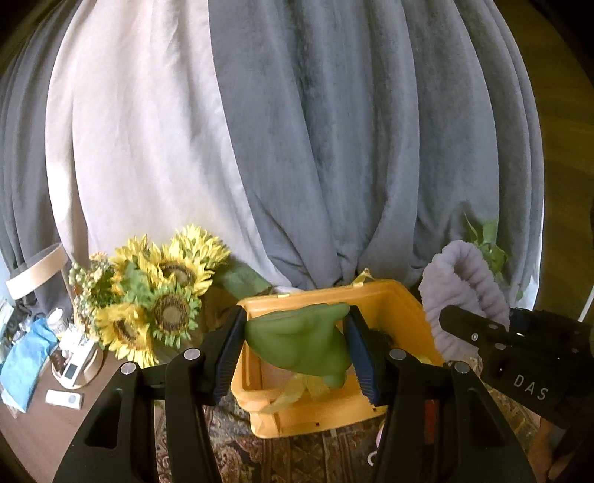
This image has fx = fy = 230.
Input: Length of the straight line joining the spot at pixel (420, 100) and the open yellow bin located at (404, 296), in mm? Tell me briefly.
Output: Looks like 398 mm.
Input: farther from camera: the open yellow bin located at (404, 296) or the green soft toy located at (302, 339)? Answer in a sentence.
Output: The open yellow bin is deeper.
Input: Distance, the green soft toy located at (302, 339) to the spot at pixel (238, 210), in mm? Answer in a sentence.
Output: That's roughly 386 mm.
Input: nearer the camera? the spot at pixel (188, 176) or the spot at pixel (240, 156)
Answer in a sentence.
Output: The spot at pixel (188, 176) is closer.
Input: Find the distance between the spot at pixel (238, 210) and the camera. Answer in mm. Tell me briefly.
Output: Roughly 445 mm.
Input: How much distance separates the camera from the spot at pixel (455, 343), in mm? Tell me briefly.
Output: Around 117 mm.
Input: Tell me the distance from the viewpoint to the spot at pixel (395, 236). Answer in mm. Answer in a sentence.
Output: It's about 394 mm away.
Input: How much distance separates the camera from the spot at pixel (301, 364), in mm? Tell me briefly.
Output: Roughly 99 mm.
